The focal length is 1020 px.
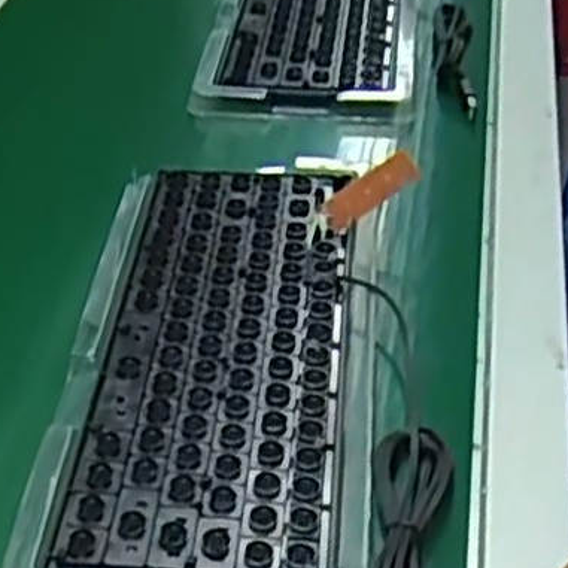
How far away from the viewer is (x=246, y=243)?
0.598 meters

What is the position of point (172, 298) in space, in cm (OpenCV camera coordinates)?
(-6.2, 0.8, 56.1)

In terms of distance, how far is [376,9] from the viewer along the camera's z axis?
0.830 m

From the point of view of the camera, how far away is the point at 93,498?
455mm

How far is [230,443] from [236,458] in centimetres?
1.0

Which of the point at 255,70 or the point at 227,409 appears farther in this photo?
the point at 255,70

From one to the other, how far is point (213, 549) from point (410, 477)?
99 millimetres

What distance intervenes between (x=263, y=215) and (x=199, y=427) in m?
0.175

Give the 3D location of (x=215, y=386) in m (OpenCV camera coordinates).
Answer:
(-0.034, 0.051, 0.507)

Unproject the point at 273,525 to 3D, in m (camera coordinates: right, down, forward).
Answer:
(-0.005, 0.106, 0.441)

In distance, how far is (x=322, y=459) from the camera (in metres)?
0.470

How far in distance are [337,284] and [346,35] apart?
0.302 metres

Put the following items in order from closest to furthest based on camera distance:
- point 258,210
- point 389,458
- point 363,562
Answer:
point 363,562 → point 389,458 → point 258,210

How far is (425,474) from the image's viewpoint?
47.8cm

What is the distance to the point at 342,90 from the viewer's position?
0.729 meters

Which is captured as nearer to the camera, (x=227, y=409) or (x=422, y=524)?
(x=422, y=524)

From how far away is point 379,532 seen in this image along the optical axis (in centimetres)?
44.1

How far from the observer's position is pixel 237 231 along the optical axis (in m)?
0.607

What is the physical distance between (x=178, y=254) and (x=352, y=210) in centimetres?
10.7

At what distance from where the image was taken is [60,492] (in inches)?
17.81

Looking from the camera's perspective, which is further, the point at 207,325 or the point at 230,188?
the point at 230,188

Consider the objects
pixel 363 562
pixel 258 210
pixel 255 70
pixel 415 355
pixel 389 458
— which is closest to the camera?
pixel 363 562

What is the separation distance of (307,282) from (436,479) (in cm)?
14.9
